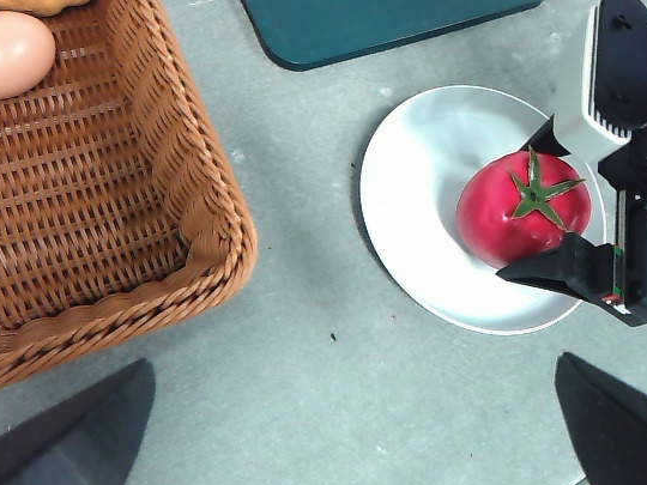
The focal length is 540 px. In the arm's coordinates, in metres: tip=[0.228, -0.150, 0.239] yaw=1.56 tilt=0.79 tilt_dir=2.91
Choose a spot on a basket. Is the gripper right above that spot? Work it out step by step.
Basket: at (110, 230)
Spot straight below the gripper: (280, 437)
Error right in the picture: about -0.107 m
Error up in the picture: about 0.115 m
Picture right, in the arm's axes = (cos(yaw), sin(yaw)) = (cos(1.56), sin(1.56)) = (0.011, 1.000)
Picture up, in the arm's axes = (-sin(yaw), cos(yaw)) = (-1.000, 0.011)
Move = error right * picture right + error up * picture up = -0.107 * (0.011, 1.000) + 0.115 * (-1.000, 0.011) = (-0.116, -0.106) m
Goal = tip + move = (0.228, -0.150) + (-0.116, -0.106) = (0.112, -0.256) m
Distance to move = sqrt((-0.116)^2 + (-0.106)^2) = 0.157 m
Lined up (within 0.02 m)? 0.157 >= 0.02, so no
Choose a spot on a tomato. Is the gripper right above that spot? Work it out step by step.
Tomato: at (528, 198)
Spot straight below the gripper: (280, 437)
Error right in the picture: about 0.138 m
Error up in the picture: about 0.134 m
Picture right, in the arm's axes = (cos(yaw), sin(yaw)) = (cos(1.56), sin(1.56)) = (0.011, 1.000)
Picture up, in the arm's axes = (-sin(yaw), cos(yaw)) = (-1.000, 0.011)
Move = error right * picture right + error up * picture up = 0.138 * (0.011, 1.000) + 0.134 * (-1.000, 0.011) = (-0.132, 0.139) m
Goal = tip + move = (0.228, -0.150) + (-0.132, 0.139) = (0.096, -0.011) m
Distance to move = sqrt((-0.132)^2 + 0.139^2) = 0.192 m
Lined up (within 0.02 m)? 0.192 >= 0.02, so no
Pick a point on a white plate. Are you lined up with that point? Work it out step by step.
White plate: at (446, 132)
Spot straight below the gripper: (280, 437)
Error right in the picture: about 0.112 m
Error up in the picture: about 0.215 m
Picture right, in the arm's axes = (cos(yaw), sin(yaw)) = (cos(1.56), sin(1.56)) = (0.011, 1.000)
Picture up, in the arm's axes = (-sin(yaw), cos(yaw)) = (-1.000, 0.011)
Move = error right * picture right + error up * picture up = 0.112 * (0.011, 1.000) + 0.215 * (-1.000, 0.011) = (-0.214, 0.114) m
Goal = tip + move = (0.228, -0.150) + (-0.214, 0.114) = (0.014, -0.036) m
Distance to move = sqrt((-0.214)^2 + 0.114^2) = 0.242 m
Lined up (within 0.02 m)? 0.242 >= 0.02, so no
